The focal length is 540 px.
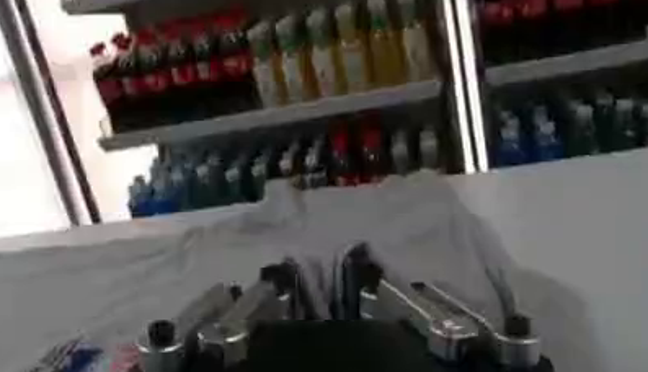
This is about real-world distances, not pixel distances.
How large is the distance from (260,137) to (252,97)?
235 mm

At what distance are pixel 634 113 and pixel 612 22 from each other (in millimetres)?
201

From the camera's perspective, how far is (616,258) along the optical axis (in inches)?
13.63

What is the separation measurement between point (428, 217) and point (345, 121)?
1.043 meters

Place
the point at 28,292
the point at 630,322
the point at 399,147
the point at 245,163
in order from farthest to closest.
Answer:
the point at 245,163 → the point at 399,147 → the point at 28,292 → the point at 630,322

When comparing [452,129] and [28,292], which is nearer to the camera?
[28,292]

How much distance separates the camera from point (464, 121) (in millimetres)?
1130

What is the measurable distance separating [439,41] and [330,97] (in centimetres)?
29.4

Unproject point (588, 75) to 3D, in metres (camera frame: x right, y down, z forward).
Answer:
(0.661, -0.276, 1.355)

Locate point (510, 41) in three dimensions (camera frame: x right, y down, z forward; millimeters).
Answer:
(413, -321, 1197)

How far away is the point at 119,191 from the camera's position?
223.8cm

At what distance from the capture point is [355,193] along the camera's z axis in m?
0.520

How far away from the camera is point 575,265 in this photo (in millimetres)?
348

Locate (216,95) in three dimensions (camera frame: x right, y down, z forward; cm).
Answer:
(-27.4, -23.0, 135.3)

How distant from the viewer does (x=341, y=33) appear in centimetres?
123.1

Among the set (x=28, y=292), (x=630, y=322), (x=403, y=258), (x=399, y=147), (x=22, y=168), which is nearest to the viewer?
(x=630, y=322)

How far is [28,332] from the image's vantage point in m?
0.410

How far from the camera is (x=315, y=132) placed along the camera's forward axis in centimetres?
151.1

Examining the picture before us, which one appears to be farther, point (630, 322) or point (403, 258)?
point (403, 258)

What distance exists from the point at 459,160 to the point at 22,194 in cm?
199.9

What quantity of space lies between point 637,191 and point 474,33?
0.728m

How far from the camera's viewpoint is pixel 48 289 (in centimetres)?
46.9

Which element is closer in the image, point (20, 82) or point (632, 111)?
point (632, 111)
